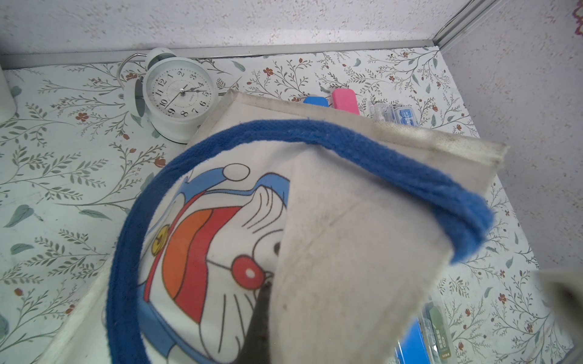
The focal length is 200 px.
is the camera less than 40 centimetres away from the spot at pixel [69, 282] yep
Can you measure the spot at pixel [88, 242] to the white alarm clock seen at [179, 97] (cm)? approx. 21.9 centimetres
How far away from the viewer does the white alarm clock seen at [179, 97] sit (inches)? approx. 11.4 inches
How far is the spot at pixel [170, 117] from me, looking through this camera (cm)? approx. 27.2 centimetres
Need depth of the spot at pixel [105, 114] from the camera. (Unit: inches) approx. 12.2 inches
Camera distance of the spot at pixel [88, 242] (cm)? approx. 26.7 centimetres
